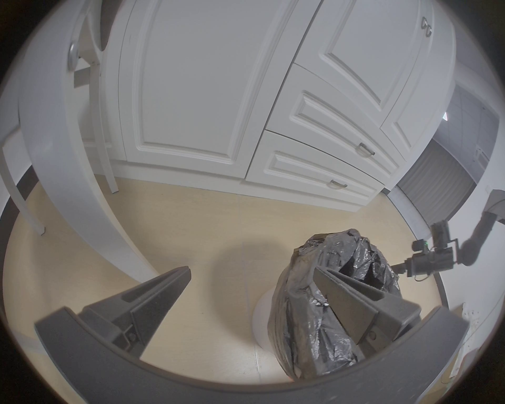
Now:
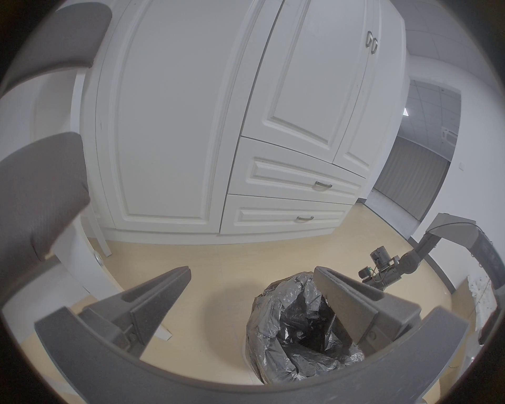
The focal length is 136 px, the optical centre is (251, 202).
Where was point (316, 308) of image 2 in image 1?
[362, 277]
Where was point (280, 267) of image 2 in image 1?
[304, 231]
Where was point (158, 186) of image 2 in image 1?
[184, 107]
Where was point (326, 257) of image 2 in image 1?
hidden
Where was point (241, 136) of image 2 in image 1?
[294, 62]
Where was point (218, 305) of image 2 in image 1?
[233, 260]
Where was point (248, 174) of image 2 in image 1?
[294, 111]
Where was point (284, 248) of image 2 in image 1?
[309, 213]
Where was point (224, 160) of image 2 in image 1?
[269, 86]
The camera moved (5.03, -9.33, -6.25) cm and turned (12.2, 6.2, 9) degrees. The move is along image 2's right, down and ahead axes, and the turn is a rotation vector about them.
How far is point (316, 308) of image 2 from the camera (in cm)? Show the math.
In image 1: (362, 277)
Lens distortion: too large to triangulate
Depth by eye ≈ 22.4 cm
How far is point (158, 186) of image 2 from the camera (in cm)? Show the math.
In image 1: (184, 107)
Lens distortion: too large to triangulate
Depth by eye ≈ 35.0 cm
